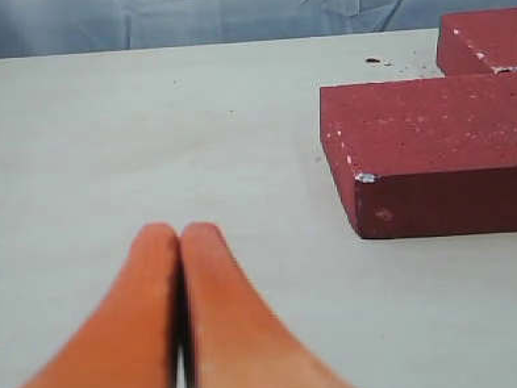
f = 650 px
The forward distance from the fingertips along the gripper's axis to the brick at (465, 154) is 25.5 cm.
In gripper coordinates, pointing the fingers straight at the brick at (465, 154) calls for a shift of 17.4 cm to the right and 9.5 cm down.
